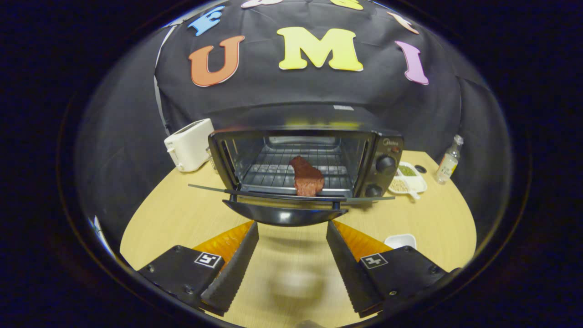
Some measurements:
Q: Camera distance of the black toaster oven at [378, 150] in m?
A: 0.202 meters
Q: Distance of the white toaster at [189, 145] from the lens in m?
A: 0.402 meters
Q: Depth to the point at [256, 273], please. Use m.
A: 0.178 meters
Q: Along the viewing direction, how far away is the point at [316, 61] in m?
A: 0.444 meters
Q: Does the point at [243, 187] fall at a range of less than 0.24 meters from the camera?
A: no
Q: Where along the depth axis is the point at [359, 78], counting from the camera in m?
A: 0.459 meters
